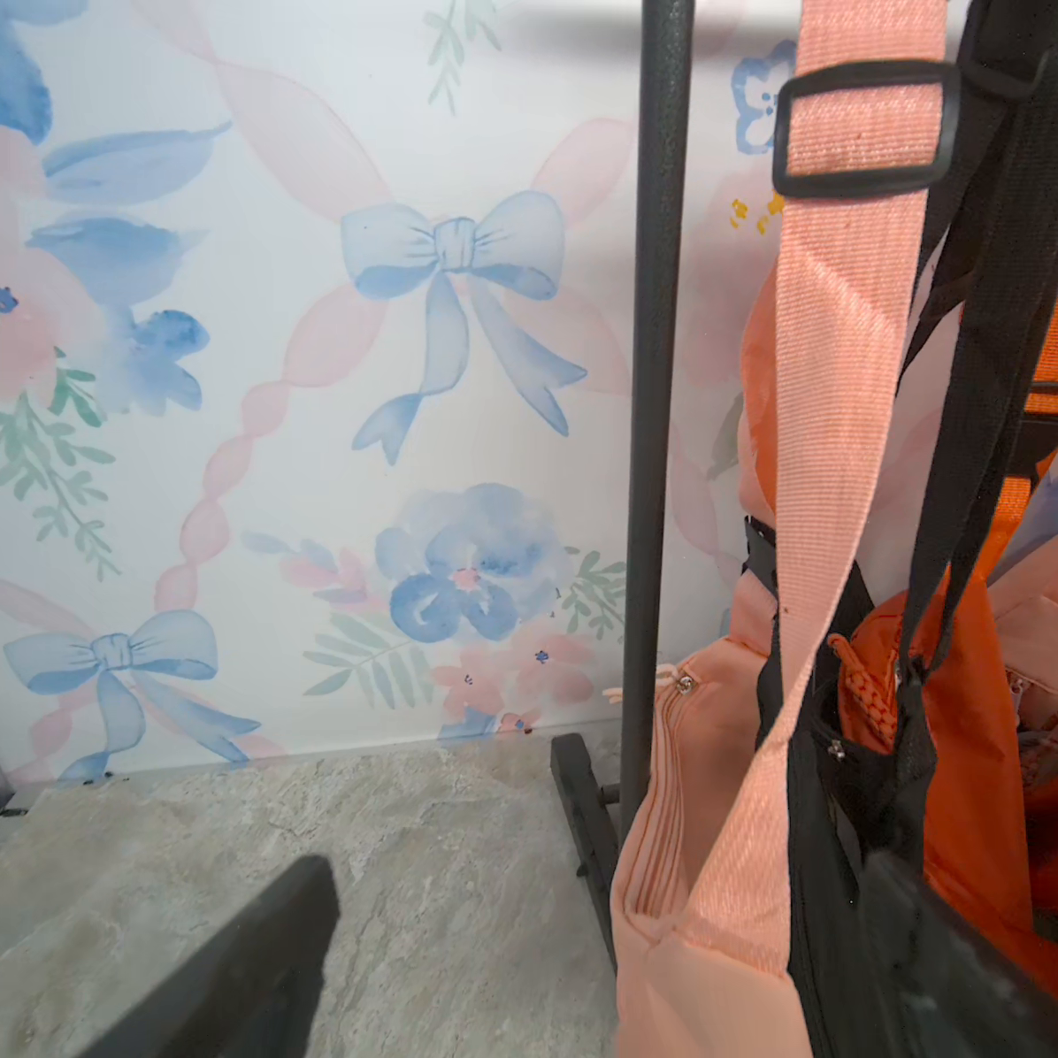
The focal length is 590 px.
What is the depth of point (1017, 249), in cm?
20.2
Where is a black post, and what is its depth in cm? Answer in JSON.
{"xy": [668, 82], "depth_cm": 17.4}
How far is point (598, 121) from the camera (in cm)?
37.2
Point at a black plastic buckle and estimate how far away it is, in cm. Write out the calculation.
Pixel: (886, 72)
Edge pixels: (775, 129), (955, 129)
Size in pixels = 955 − 775 = 180 px
Actual size ≈ 4.5 cm
Distance from the camera = focal length × actual size ÷ size in pixels = 590 × 4.5 ÷ 180 = 14.8 cm
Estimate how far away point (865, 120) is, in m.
0.154
